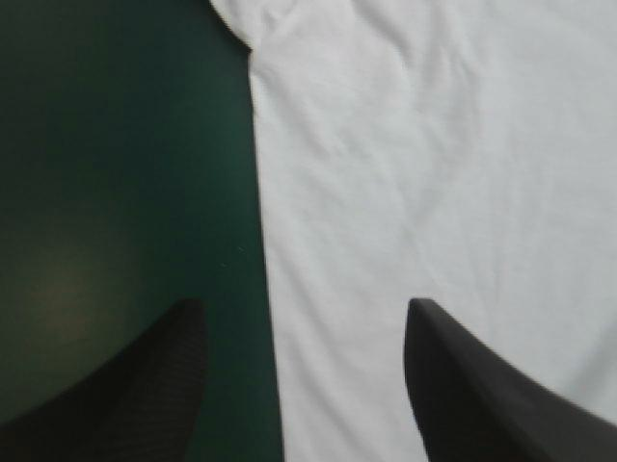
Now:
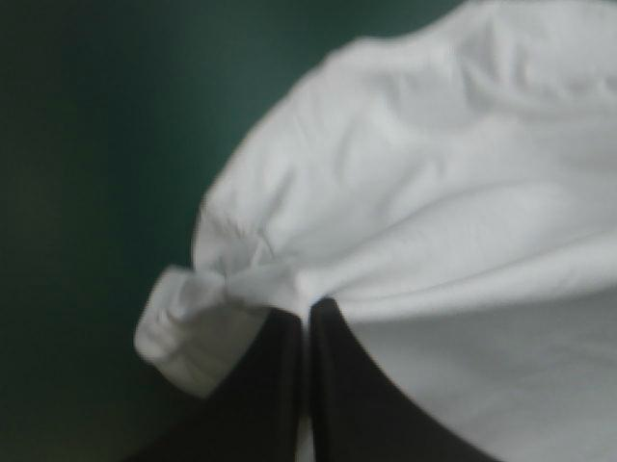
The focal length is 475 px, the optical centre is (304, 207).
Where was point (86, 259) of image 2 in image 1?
[58, 40]
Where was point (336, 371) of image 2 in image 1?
on the gripper
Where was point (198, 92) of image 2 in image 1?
out of view
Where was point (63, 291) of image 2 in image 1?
[25, 79]
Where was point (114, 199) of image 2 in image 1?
out of view
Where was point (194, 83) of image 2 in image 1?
out of view
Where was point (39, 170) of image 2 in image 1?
out of view
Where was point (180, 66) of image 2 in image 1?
out of view
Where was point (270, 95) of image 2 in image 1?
out of view
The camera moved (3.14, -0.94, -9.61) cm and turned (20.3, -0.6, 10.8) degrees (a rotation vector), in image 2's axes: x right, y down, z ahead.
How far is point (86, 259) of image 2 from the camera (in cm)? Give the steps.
Same point in image 1: (58, 40)
Lens distortion: small
With the camera's turn undone = (58, 40) rotated by (-20.3, 0.6, -10.8) degrees = (64, 260)
Shift in x = 64 - 86 = -22 px
Pixels from centre = 64 - 304 = -240 px
Depth = (focal length * move right - pixels from centre * move ahead) / shift = (475 * 3.14 - (-240) * (-9.61)) / (-22) = (1491.5 - 2306.4) / (-22) = -814.9 / (-22) = 37.0 cm
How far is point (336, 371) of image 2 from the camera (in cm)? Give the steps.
Same point in image 1: it moves with the camera, so can't triangulate
Depth by eye: about 8.3 cm
